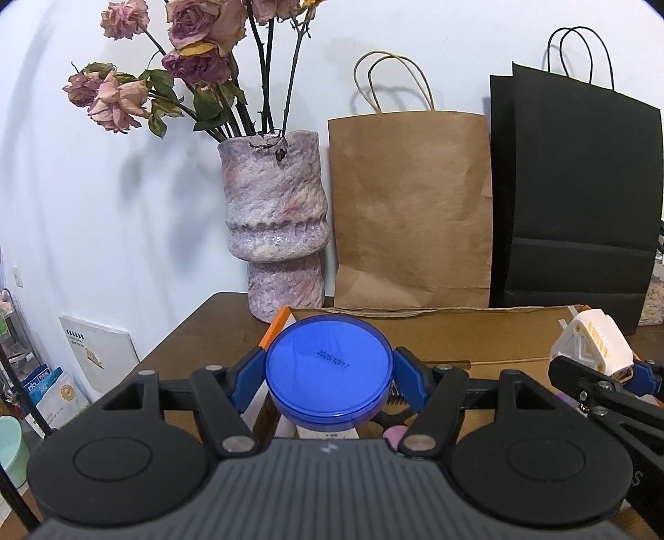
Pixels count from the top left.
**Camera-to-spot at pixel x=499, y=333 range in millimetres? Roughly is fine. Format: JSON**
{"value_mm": 280}

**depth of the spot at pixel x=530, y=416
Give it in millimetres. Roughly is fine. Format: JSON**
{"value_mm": 61}

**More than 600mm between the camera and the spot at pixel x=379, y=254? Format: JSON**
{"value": false}

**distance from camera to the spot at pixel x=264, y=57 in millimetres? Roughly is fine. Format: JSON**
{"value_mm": 245}

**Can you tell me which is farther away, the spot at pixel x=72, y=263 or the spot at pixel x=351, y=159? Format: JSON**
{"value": "spot at pixel x=72, y=263"}

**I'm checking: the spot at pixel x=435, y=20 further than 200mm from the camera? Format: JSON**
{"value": true}

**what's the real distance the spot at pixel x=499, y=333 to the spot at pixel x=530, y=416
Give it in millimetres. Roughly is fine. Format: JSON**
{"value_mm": 252}

